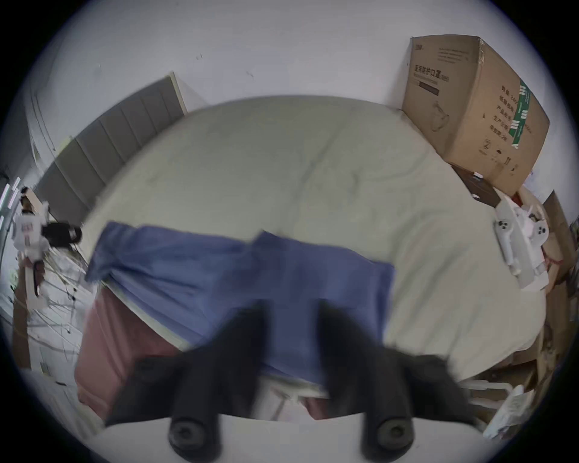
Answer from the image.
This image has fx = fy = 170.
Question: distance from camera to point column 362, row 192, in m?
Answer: 0.31 m

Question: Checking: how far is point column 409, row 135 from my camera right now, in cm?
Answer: 47 cm

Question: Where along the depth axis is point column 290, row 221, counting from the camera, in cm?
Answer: 28 cm

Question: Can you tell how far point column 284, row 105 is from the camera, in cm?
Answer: 66 cm

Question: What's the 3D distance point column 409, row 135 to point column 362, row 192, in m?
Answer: 0.45 m

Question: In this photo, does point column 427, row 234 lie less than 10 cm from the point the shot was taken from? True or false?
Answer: false

